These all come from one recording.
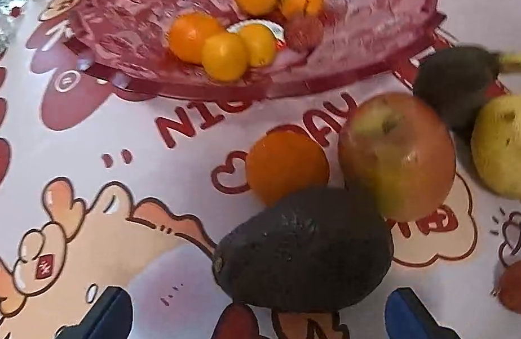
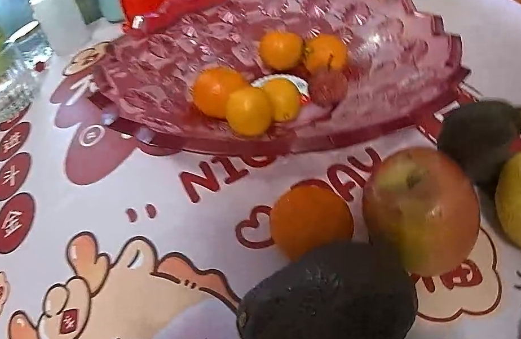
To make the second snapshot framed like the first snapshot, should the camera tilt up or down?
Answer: down
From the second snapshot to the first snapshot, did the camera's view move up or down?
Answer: down
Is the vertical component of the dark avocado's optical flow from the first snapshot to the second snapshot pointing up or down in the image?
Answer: down
